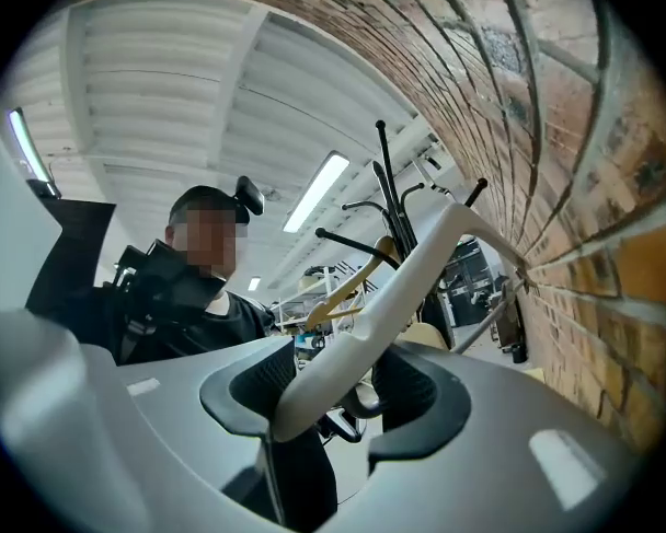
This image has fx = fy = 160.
I need to know: is the black coat rack over 0.5 ft from the camera? Return a boolean.

True

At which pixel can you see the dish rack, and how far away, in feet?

I don't see a dish rack.

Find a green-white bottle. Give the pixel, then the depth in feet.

I'd need a view that shows the green-white bottle, and this one doesn't.

